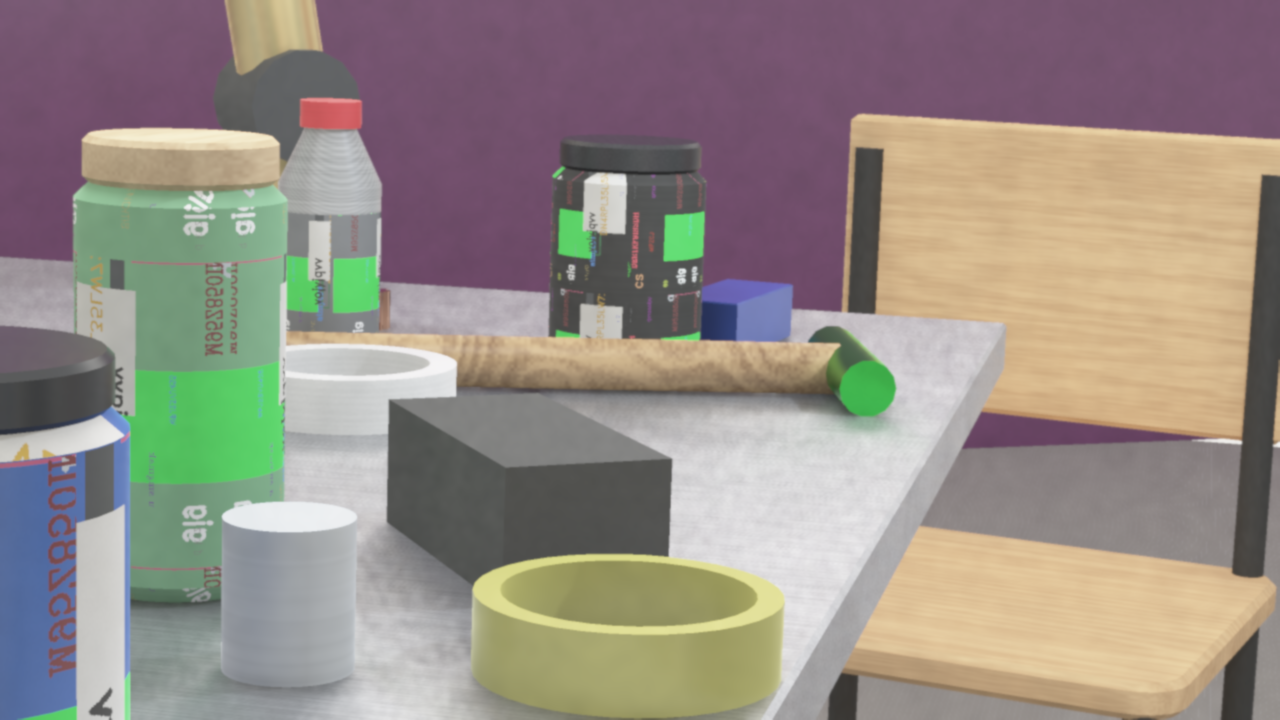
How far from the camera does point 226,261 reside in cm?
76.4

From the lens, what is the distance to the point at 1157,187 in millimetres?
2192

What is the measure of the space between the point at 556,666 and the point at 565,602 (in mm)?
74

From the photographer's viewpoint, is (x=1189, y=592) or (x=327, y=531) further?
(x=1189, y=592)

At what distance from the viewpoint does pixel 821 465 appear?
40.61 inches

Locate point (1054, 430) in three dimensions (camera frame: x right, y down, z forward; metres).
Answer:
(0.880, 0.150, 5.194)

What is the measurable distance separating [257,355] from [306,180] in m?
0.43

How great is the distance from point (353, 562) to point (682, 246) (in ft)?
1.83

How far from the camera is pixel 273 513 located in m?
0.71

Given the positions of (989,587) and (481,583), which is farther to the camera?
(989,587)

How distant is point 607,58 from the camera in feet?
15.51

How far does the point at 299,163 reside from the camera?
1198 mm

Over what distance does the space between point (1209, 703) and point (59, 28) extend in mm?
2336

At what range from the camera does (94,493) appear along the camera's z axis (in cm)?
59.0

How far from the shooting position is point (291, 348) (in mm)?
1136

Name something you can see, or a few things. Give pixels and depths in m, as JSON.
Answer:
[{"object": "jar", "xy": [627, 238], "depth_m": 1.228}, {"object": "cylinder", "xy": [288, 593], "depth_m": 0.691}]

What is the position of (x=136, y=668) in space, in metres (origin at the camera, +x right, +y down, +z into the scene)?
(-0.146, 0.089, 0.709)

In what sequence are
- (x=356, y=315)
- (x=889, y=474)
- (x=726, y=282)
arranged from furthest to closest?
1. (x=726, y=282)
2. (x=356, y=315)
3. (x=889, y=474)
